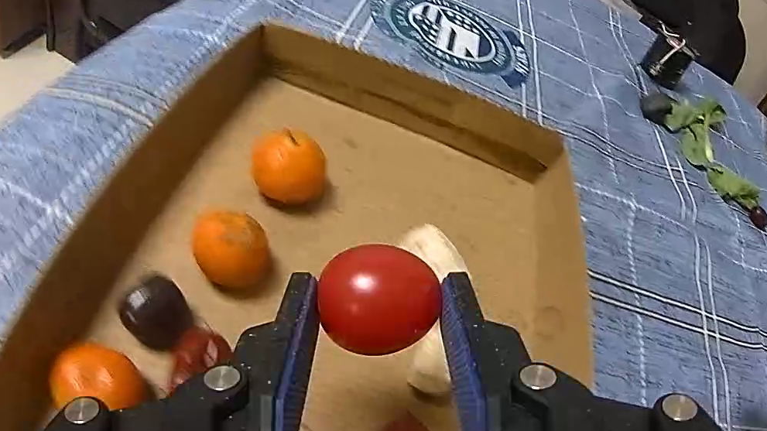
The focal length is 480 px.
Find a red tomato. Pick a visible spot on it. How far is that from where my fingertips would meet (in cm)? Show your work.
Where the fingertips would meet: pixel (378, 286), depth ≈ 13.1 cm
Red tomato: pixel (380, 299), depth ≈ 10.7 cm
Forward = object depth − fingertip depth = 10.7 − 13.1 = -2.4 cm
Right of the fingertips ≈ 0.0 cm
Down from the fingertips ≈ -0.3 cm
Straight-line distance = √(forward² + right² + down²) = √((-2.4)² + 0.0² + (-0.3)²) = 2.4 cm
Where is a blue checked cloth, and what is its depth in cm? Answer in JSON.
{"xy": [702, 302], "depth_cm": 27.9}
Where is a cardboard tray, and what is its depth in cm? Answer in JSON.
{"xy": [414, 148], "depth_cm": 28.9}
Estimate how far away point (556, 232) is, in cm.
25.4
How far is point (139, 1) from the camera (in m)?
1.010
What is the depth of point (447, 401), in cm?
18.3
